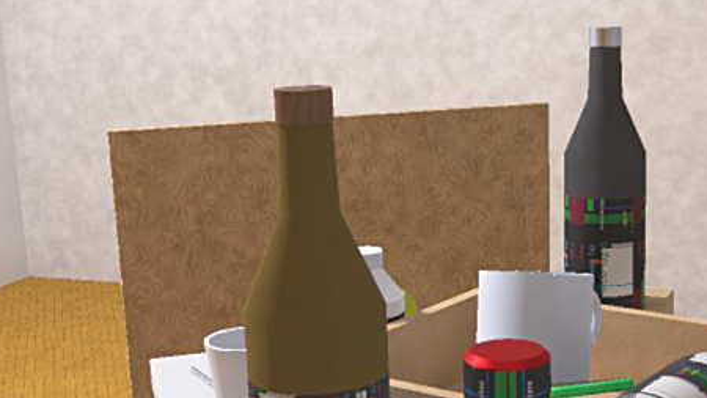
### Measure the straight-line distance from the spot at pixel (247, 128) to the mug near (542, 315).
66.2 cm

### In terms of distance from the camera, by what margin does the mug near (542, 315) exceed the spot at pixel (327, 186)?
27.5 cm

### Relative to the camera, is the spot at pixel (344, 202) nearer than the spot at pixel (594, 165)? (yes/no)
no

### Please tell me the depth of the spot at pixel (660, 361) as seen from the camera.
100.6 cm

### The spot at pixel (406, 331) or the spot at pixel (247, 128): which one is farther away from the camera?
the spot at pixel (247, 128)

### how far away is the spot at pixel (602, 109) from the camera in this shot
111.9 cm

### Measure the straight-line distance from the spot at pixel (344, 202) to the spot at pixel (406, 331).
53.1 cm

